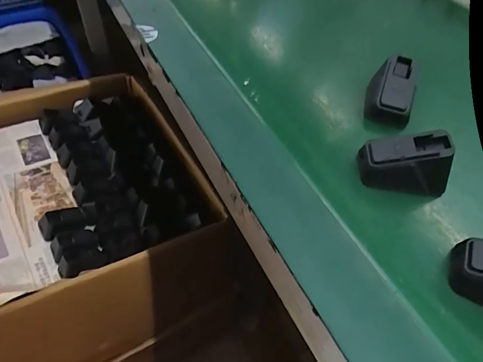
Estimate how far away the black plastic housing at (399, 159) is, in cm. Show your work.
Opposite edges: (356, 160), (453, 160)
Real size ~ 7.7 cm
Size in pixels = 453 - 356 = 97 px
Focal length ~ 360 px
Distance = focal length * real size / size in pixels = 360 * 7.7 / 97 = 28.6 cm
